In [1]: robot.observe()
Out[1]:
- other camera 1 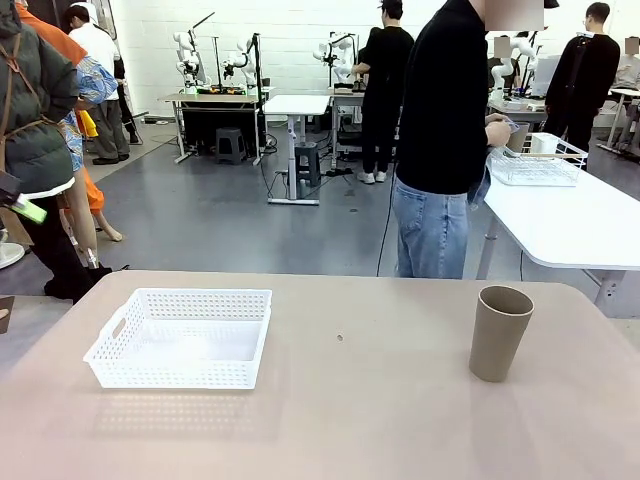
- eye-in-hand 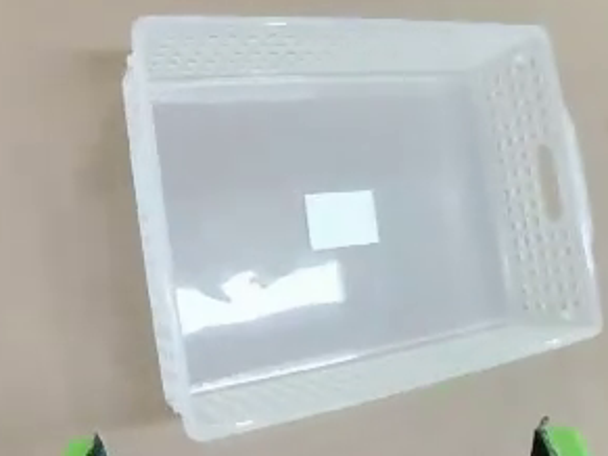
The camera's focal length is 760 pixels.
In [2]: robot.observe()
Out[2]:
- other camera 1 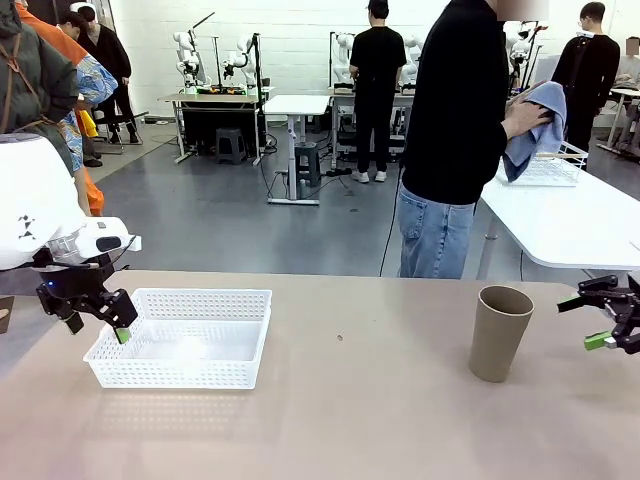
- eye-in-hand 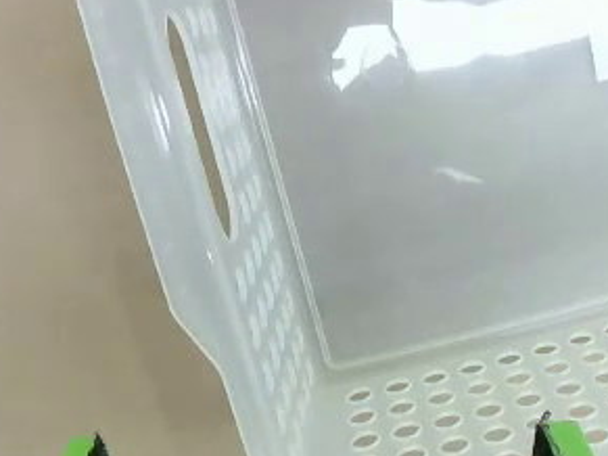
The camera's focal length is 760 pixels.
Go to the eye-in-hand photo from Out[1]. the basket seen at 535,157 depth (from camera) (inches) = 20.0
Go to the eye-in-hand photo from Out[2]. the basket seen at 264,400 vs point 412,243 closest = basket seen at 264,400
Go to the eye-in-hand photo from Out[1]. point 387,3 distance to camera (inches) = 20.4
